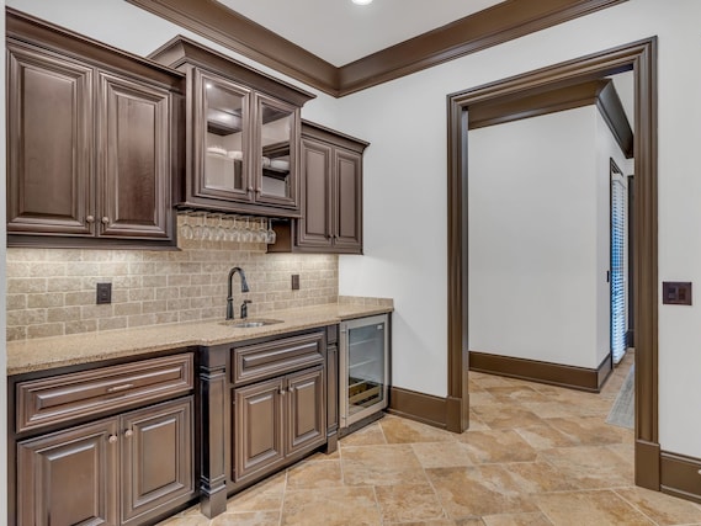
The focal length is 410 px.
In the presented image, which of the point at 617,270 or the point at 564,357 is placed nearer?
the point at 564,357

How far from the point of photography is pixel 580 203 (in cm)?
413

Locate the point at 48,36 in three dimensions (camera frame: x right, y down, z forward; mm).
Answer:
(-1368, -1029, 1915)

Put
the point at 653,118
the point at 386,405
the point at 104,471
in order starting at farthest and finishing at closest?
the point at 386,405 > the point at 653,118 > the point at 104,471

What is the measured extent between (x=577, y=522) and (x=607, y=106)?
13.4 feet

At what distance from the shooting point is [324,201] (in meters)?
3.39

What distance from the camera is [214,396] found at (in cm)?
220

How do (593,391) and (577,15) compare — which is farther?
(593,391)

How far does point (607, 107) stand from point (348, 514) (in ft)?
15.2

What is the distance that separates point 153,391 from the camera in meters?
2.03

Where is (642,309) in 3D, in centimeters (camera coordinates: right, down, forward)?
(173, 28, 239)

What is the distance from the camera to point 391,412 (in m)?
3.56

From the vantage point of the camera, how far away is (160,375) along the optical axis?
206cm

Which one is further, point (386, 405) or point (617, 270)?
point (617, 270)

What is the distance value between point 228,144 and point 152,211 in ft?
2.06

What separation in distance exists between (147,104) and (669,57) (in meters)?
2.93

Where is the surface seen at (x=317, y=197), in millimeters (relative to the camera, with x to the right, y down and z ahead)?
(-264, -524, 3317)

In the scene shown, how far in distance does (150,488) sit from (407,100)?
3.21 meters

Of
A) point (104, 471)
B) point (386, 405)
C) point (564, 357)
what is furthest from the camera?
point (564, 357)

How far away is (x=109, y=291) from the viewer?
2.37m

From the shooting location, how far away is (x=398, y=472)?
260cm

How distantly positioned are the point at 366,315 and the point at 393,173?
49.4 inches

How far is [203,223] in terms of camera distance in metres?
2.81
